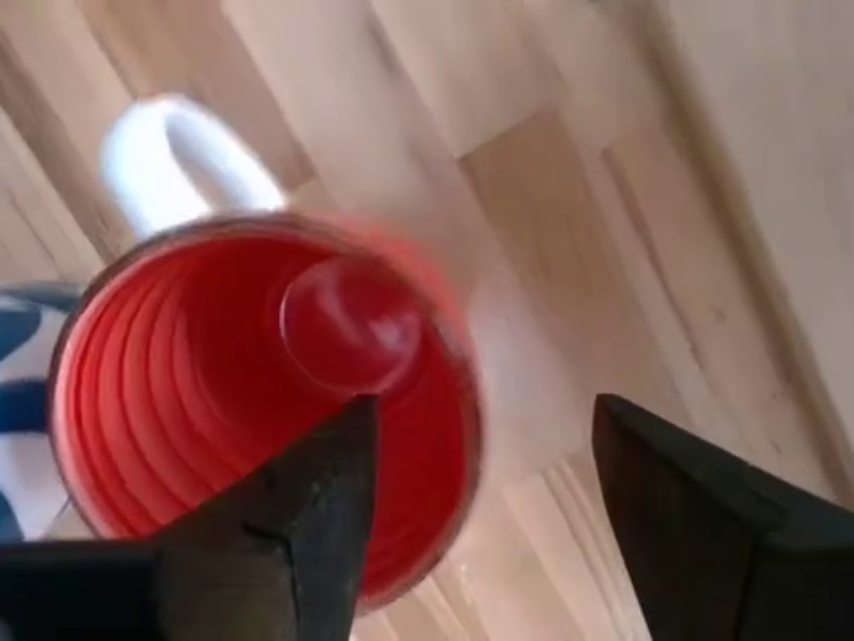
Which side of the red mug near (273, 312) do I put my fingers on to slide it farther from the gripper, left or right, in the camera view?
Right
If the items were listed from top to bottom as they appear in the image, would the white handle near (150, 162) come after the red mug near (273, 312)?
No
In pixel coordinates where y counts downward from the top row, which of the white handle near (150, 162) or the red mug near (273, 312) has the larger y value?
The red mug
From the wrist camera's view, on which side of the gripper, left or right, could another object sit while sharing the red mug near (273, 312)'s side?
Left
In the picture, is moving to the white handle near (150, 162) from the centre a move away from or towards the left edge?
Towards
